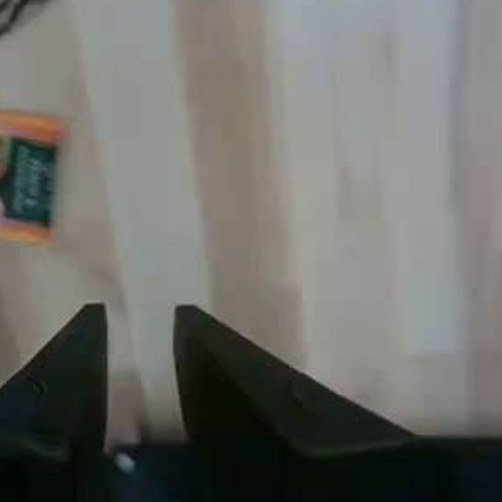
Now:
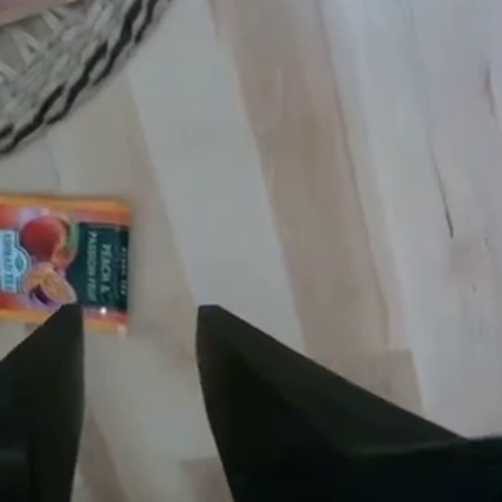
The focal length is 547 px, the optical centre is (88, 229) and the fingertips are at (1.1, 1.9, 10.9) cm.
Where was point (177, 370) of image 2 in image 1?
[92, 287]
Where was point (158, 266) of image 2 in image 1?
[83, 187]
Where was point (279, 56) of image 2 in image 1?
out of view
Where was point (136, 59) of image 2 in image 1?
out of view
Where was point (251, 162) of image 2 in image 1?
[176, 95]
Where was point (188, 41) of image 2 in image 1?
out of view
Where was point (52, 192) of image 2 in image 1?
out of view
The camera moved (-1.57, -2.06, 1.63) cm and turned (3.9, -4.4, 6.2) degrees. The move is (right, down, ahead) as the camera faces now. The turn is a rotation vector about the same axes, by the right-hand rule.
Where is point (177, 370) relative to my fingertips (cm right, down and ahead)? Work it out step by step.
Same point in image 1: (92, 287)
Lens distortion: small
Corrected for the turn = (92, 287) rotated by (-3.9, 4.4, -6.2) degrees = (143, 322)
Disparity in y = 322 - 370 = -48 px
Pixels from centre = 322 - 229 = 93 px
Depth = (focal length * move down - pixels from centre * move ahead) / disparity = (547 * (-2.06) - 93 * 1.63) / (-48) = (-1126.82 - 151.59) / (-48) = -1278.41 / (-48) = 26.6 cm
Right of the camera = (x - centre x) * depth / focal length = (177 - 88) * 26.6 / 547 = 4.3 cm
Down from the camera = (y - centre y) * depth / focal length = (370 - 229) * 26.6 / 547 = 6.9 cm
Offset = (right, down, depth) - fingertips = (4.3, 6.9, 26.6) - (1.1, 1.9, 10.9) = (3.2, 5.0, 15.7) cm
If I closed now, would that point be between the fingertips? no
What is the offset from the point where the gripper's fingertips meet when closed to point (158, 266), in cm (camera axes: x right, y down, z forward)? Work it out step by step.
Same point in image 1: (83, 187)
Lens distortion: small
Corrected for the turn = (83, 187) rotated by (-3.9, 4.4, -6.2) degrees = (122, 223)
Disparity in y = 223 - 266 = -43 px
Pixels from centre = 223 - 229 = -6 px
Depth = (focal length * move down - pixels from centre * move ahead) / disparity = (547 * (-2.06) - (-6) * 1.63) / (-43) = (-1126.82 - (-9.78)) / (-43) = -1117.04 / (-43) = 26.0 cm
Right of the camera = (x - centre x) * depth / focal length = (158 - 88) * 26.0 / 547 = 3.3 cm
Down from the camera = (y - centre y) * depth / focal length = (266 - 229) * 26.0 / 547 = 1.8 cm
Offset = (right, down, depth) - fingertips = (3.3, 1.8, 26.0) - (1.1, 1.9, 10.9) = (2.2, -0.1, 15.1) cm
If I closed now, would that point be between the fingertips? no
